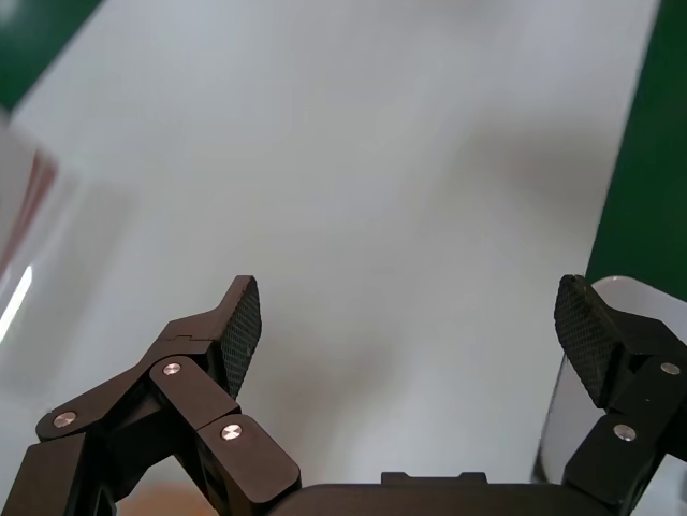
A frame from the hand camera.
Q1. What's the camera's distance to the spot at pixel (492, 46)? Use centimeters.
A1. 56.5

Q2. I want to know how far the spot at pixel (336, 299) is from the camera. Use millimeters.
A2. 463

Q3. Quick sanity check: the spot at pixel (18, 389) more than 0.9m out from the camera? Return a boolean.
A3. false

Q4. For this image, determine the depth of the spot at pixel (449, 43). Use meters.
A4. 0.558

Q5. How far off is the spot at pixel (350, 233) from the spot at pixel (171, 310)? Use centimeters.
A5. 18.6

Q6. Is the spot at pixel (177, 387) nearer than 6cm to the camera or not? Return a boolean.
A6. false

